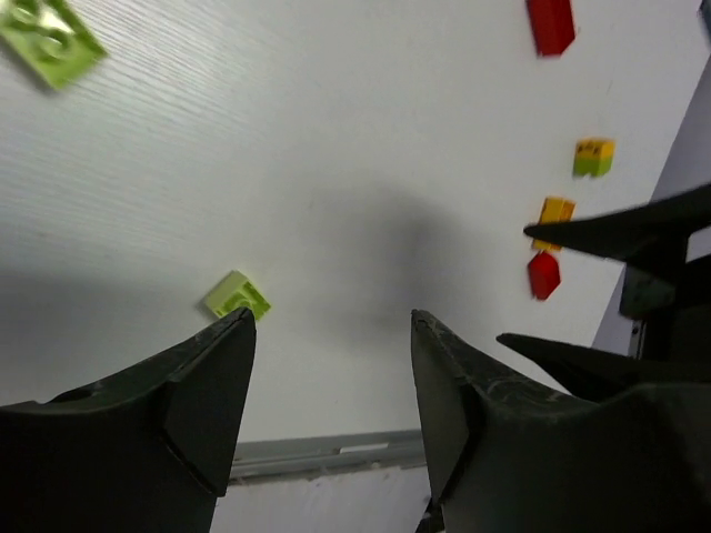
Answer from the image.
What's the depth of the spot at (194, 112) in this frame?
In camera coordinates, the spot at (194, 112) has a depth of 26.2 centimetres.
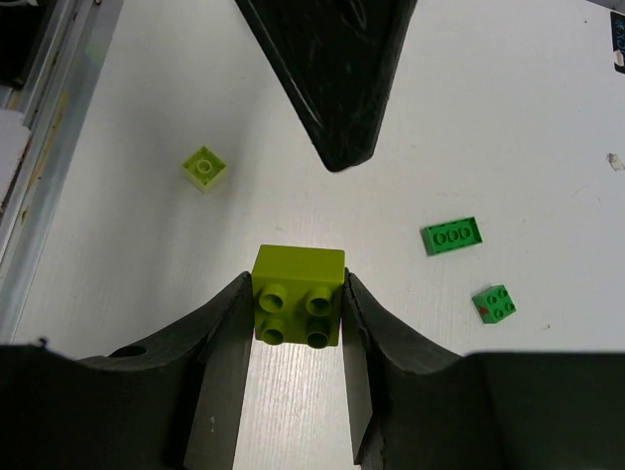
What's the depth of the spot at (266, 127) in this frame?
In camera coordinates, the spot at (266, 127) has a depth of 41.8 centimetres.
